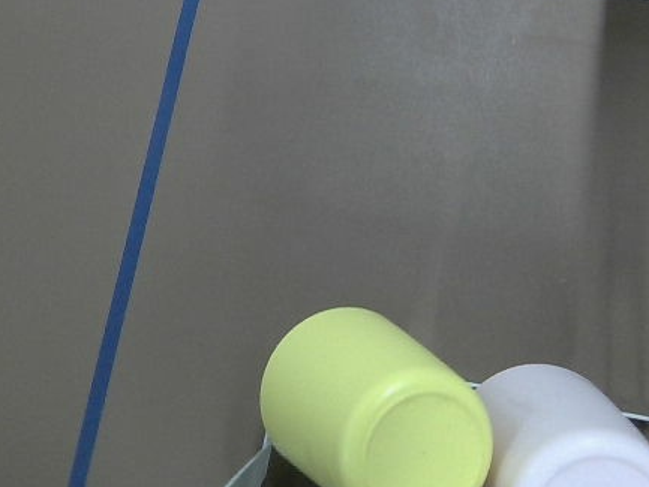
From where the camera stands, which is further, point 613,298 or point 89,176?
point 89,176

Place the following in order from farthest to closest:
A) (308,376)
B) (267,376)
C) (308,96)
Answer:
(308,96) → (267,376) → (308,376)

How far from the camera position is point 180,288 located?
407 millimetres

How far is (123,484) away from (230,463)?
2.40 inches

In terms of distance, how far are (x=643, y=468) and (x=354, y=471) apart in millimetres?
93

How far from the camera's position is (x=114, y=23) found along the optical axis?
0.43 meters

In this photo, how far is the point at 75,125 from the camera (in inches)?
16.80

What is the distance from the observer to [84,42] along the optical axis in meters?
0.43

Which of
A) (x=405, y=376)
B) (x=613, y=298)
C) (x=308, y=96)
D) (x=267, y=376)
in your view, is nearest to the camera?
(x=405, y=376)

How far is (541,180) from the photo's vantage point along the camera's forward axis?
0.40 metres

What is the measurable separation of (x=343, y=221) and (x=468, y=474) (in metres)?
0.20

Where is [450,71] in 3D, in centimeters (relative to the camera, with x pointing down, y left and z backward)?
(-10.4, -7.6, -41.5)

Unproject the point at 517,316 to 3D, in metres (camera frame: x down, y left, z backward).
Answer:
(0.041, -0.109, -0.391)

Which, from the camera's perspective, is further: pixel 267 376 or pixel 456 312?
pixel 456 312

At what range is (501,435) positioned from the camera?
0.25 m

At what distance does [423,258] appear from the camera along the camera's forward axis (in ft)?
1.31

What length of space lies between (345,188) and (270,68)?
8.9 centimetres

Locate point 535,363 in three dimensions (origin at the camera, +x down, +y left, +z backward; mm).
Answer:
(67, -117, -387)

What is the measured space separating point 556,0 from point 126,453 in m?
0.37

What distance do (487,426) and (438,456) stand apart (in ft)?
0.07

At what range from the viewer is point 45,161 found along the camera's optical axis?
1.393 ft

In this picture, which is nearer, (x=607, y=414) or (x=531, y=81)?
(x=607, y=414)

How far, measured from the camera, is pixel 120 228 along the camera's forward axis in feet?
1.36
